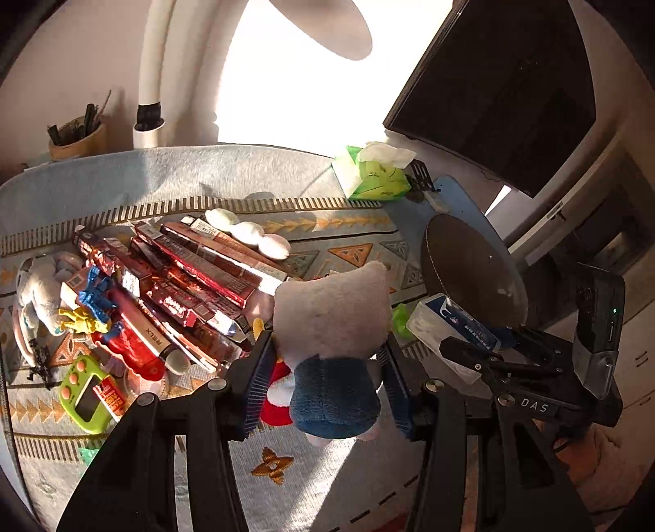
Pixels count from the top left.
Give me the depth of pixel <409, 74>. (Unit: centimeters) The depth is 33.4 cm.
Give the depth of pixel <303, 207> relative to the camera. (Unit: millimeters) It's 395 mm away.
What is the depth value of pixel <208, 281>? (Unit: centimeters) Roughly 22.0 cm from the viewpoint.
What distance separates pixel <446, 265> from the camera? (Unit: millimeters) Somewhere near 448 mm.
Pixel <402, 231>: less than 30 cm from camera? no
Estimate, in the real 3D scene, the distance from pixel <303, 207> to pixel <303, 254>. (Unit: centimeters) Looks like 9.5 cm.
